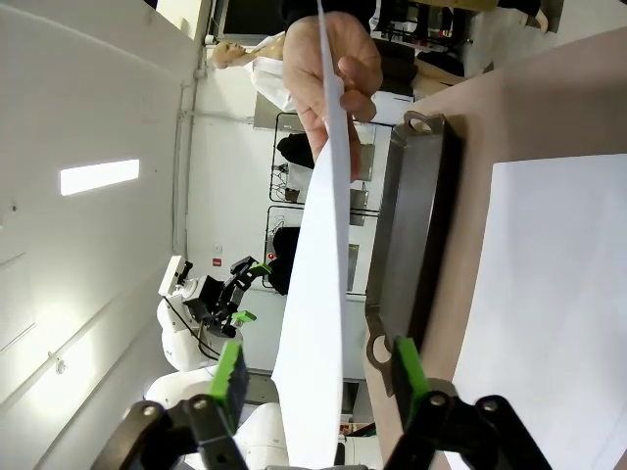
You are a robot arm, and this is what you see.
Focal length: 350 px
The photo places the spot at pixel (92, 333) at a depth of 2.46 m.
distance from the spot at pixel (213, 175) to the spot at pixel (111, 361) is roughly 2.62 m
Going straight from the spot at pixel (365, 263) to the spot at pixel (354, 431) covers 3.72 m.
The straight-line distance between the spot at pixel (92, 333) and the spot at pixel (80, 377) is 0.39 m.
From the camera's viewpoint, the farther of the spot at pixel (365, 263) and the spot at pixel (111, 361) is the spot at pixel (365, 263).
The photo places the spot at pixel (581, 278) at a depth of 0.17 m.
